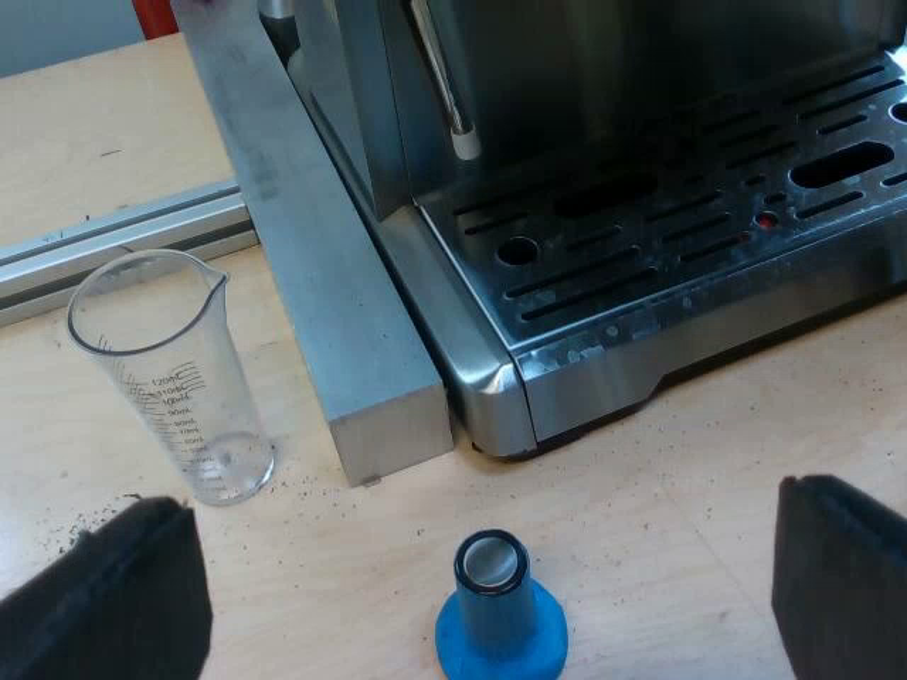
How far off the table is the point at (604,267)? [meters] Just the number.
0.055
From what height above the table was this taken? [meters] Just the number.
0.324
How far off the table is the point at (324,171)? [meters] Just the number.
0.047
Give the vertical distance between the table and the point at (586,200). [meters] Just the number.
0.055
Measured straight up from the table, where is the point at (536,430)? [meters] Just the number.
0.024
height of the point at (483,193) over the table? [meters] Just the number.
0.055
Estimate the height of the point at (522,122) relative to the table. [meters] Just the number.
0.080
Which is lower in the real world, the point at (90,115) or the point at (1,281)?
point at (90,115)
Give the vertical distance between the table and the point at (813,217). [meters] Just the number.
0.059
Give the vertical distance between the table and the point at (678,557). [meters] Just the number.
0.000
